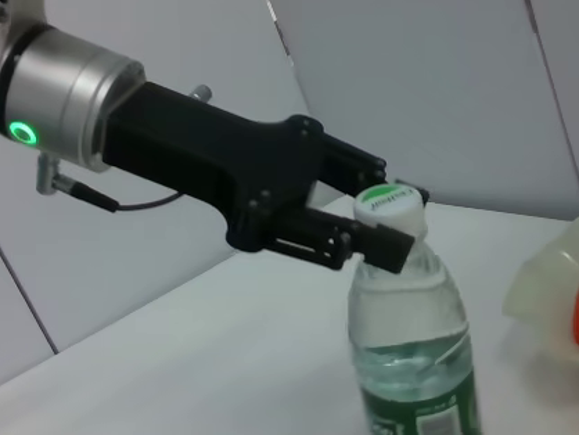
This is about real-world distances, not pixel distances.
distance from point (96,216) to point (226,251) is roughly 16.2 centimeters
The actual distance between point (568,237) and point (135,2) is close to 55.3 centimeters.
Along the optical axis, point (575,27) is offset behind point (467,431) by 22.7 centimeters.
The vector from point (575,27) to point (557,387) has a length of 29.0 centimeters.
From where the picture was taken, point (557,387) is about 51.1 centimeters away.
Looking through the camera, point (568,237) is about 57.3 centimeters away.
